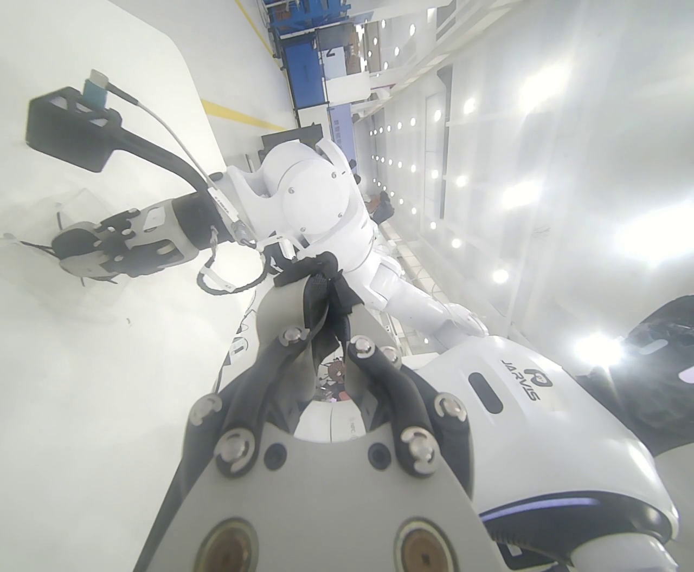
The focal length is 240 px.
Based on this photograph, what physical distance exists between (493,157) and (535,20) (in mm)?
1785

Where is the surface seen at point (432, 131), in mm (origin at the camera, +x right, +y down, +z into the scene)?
(2361, -3633, 5770)

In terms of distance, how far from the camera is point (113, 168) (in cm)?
33.8

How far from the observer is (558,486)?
291 mm

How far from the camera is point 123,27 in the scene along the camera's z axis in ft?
1.30

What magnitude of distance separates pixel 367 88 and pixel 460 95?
2.05m

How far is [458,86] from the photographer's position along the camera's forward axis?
4.90m

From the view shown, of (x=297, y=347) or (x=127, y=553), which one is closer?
(x=297, y=347)

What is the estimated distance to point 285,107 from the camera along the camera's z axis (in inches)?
207.45

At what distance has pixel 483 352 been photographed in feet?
1.41

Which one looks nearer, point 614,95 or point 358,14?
point 614,95

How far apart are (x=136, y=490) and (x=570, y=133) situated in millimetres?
5394

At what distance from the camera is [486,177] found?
4.81 meters

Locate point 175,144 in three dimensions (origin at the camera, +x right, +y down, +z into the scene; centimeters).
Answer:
(-31.3, -27.6, 48.0)

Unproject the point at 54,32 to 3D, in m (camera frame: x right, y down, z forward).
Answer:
(-0.334, -0.301, 0.289)

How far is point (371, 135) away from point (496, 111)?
2958mm

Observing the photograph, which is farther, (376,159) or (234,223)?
(376,159)

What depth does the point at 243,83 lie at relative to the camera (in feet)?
9.60

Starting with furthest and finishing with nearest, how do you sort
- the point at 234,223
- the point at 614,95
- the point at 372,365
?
the point at 614,95 → the point at 234,223 → the point at 372,365

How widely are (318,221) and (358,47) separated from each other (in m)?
7.06

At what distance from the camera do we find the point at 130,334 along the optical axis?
32.0cm

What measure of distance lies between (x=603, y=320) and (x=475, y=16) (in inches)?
209.62

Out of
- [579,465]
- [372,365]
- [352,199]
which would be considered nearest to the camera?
[372,365]
